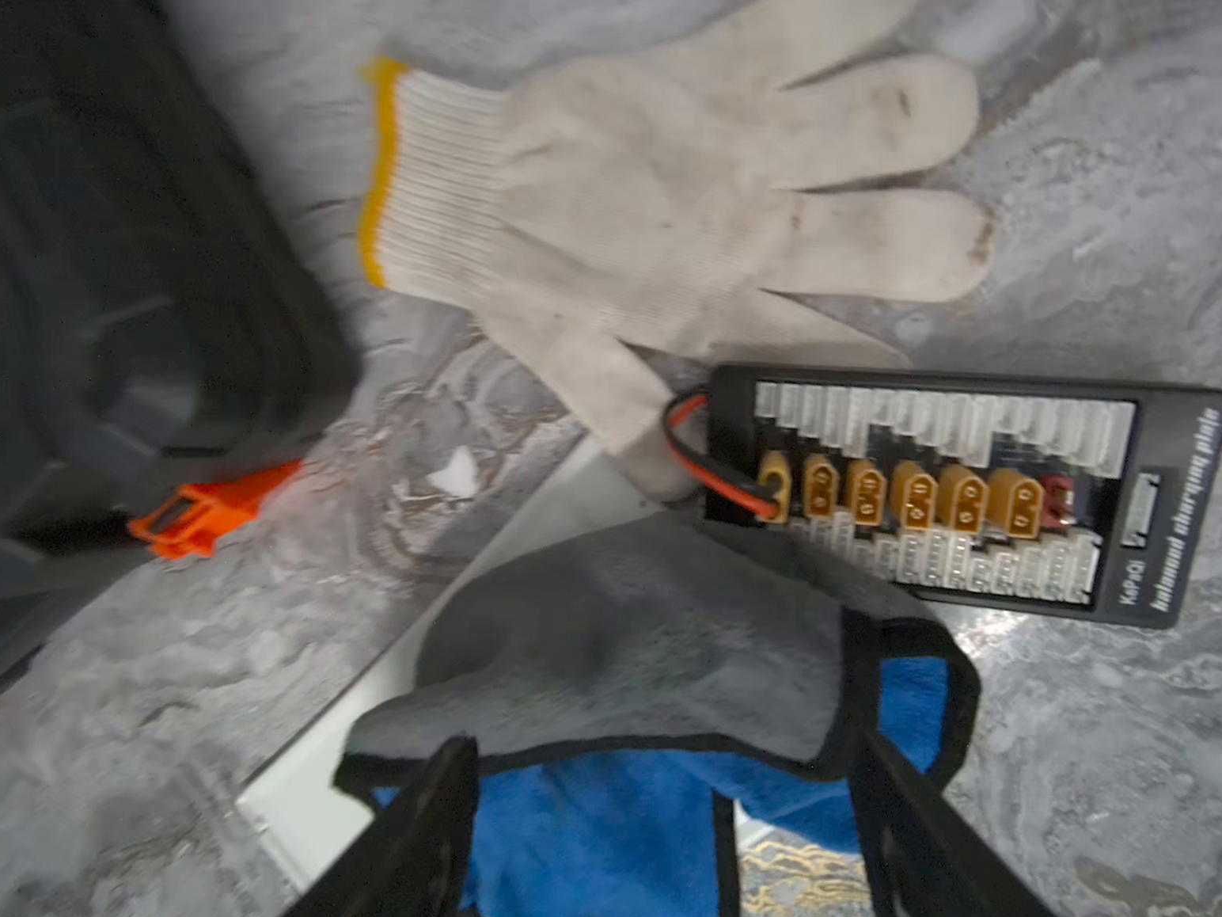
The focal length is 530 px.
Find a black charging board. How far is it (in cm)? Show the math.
Location: (969, 493)
Opposite edges: (950, 601), (973, 375)
Size in the image = √((973 - 950)² + (601 - 375)²) = 227 px
Physical size ≈ 6.6 cm
Depth = focal length × physical size / size in the image = 530 × 6.6 / 227 = 15.4 cm
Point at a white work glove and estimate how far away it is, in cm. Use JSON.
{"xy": [673, 190], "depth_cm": 18.5}
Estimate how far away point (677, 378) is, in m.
0.194
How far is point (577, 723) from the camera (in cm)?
14.7
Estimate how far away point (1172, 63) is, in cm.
15.5
